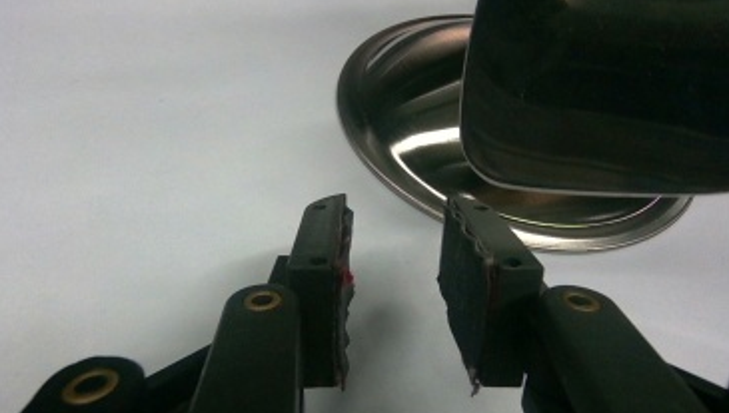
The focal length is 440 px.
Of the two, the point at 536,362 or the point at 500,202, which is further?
the point at 500,202

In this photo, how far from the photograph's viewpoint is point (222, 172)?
0.15 metres

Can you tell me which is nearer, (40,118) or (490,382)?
(490,382)

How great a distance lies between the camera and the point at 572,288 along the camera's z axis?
0.07 m

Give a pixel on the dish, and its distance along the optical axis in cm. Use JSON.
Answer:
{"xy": [402, 108], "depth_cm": 17.3}

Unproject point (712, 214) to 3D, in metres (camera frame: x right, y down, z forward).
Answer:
(0.126, 0.003, 0.159)

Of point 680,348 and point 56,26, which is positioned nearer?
point 680,348

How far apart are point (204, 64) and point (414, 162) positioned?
10.3 centimetres

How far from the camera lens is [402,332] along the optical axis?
119mm

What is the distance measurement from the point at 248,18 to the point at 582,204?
0.569 feet

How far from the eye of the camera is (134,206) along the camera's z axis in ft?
0.45

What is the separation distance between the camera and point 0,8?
201mm

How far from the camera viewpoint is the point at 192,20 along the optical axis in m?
0.21

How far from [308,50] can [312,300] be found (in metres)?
0.16

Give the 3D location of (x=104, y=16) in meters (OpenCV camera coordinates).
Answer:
(-0.124, -0.090, 0.205)

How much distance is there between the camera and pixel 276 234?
0.445 feet

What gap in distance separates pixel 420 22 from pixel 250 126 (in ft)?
0.34

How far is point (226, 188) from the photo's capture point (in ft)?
0.48
